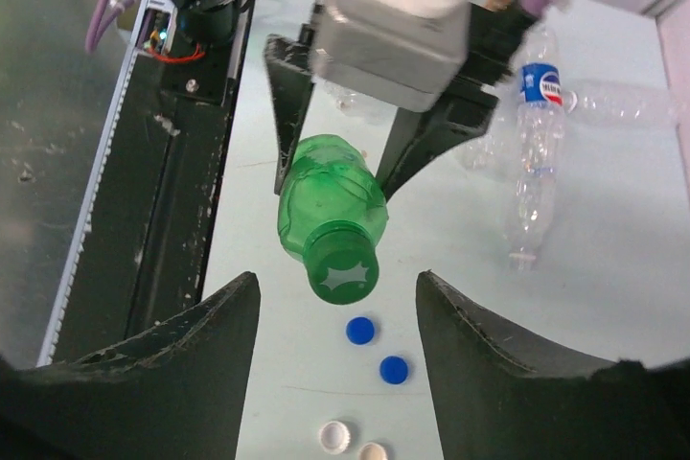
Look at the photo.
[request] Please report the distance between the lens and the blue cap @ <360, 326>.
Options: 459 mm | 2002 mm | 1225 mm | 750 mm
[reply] 459 mm
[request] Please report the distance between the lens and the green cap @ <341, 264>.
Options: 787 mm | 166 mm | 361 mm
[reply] 166 mm
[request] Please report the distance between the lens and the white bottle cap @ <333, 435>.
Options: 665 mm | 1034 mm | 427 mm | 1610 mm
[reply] 427 mm
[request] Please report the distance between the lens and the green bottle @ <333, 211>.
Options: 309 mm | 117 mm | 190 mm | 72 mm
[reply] 190 mm
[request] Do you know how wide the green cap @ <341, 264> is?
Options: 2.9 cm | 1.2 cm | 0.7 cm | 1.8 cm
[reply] 2.9 cm
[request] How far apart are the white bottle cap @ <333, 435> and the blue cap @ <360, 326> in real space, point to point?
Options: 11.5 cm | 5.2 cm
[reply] 11.5 cm
